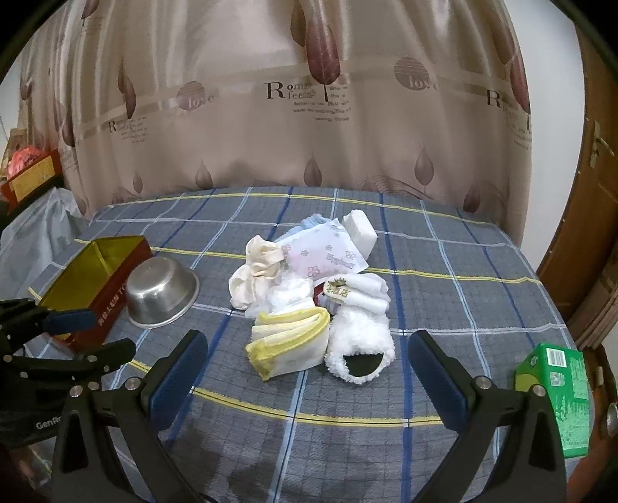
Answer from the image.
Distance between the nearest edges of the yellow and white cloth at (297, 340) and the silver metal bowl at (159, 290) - 0.14 m
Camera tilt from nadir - 54 degrees
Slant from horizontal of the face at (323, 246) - 21 degrees
